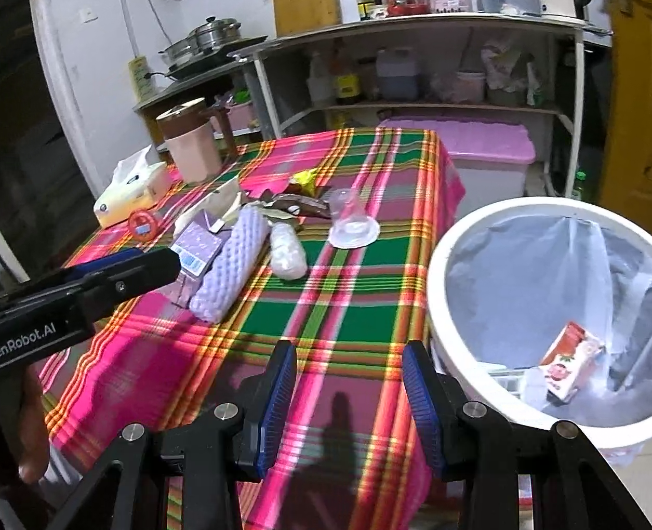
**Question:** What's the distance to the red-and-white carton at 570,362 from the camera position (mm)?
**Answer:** 237 mm

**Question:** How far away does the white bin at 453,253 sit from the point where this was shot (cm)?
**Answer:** 23.8 cm

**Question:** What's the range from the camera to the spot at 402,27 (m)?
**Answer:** 0.763 m

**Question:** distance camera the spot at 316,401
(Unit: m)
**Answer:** 0.174 m

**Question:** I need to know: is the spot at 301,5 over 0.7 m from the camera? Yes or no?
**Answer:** Yes

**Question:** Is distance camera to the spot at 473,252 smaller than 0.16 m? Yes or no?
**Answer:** No

